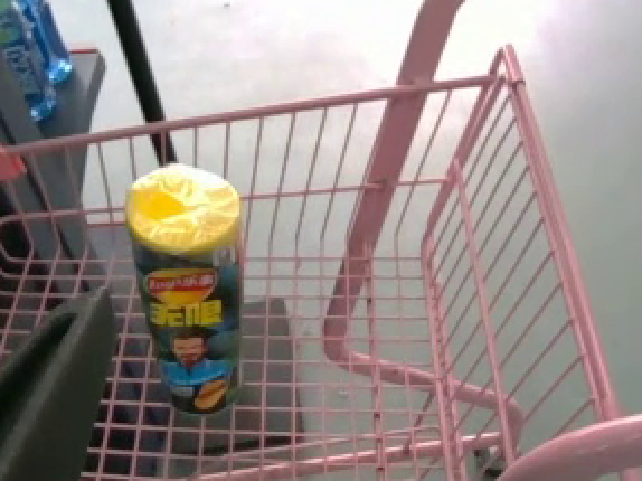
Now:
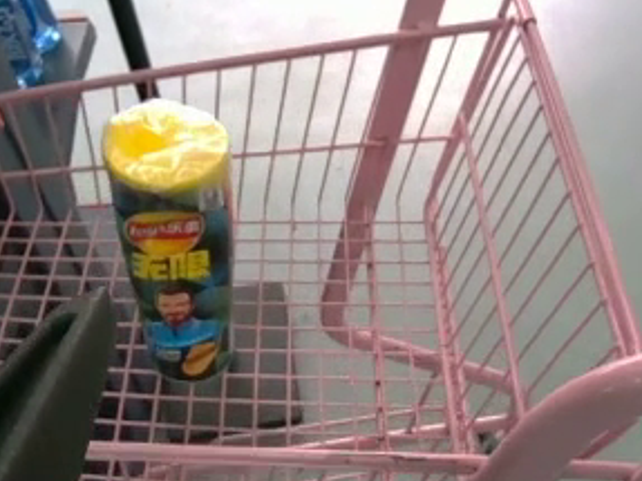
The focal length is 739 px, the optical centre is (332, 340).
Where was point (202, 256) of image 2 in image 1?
[215, 304]
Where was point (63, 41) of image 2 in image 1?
[74, 72]
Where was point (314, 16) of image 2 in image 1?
[315, 33]
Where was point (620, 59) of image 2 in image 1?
[615, 77]
